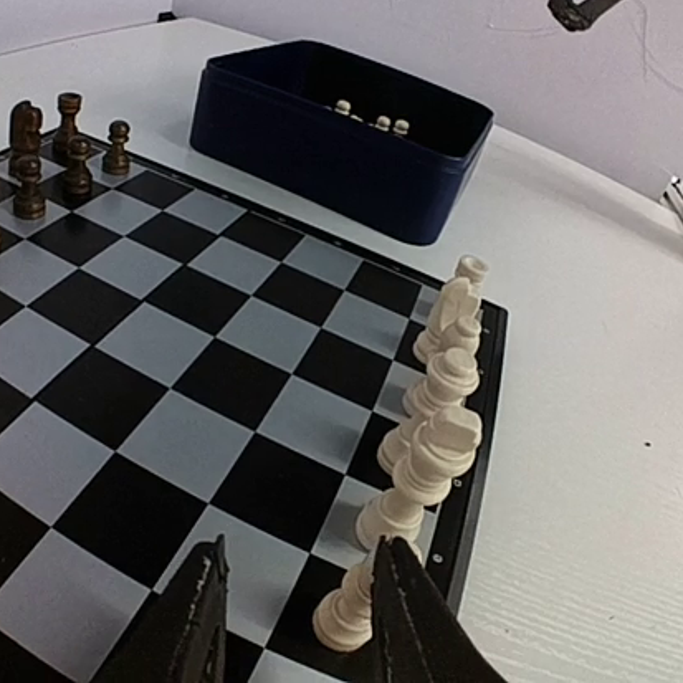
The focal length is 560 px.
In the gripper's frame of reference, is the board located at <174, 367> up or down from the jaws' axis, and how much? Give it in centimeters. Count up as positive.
-2.1

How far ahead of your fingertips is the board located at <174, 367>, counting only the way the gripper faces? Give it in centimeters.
9.5

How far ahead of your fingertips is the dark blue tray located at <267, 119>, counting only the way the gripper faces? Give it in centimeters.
28.5

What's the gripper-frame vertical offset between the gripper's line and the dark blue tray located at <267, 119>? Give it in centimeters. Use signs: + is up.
3.1

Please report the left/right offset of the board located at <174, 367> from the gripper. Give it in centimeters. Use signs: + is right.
-4.3

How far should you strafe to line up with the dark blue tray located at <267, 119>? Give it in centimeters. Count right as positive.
-2.1

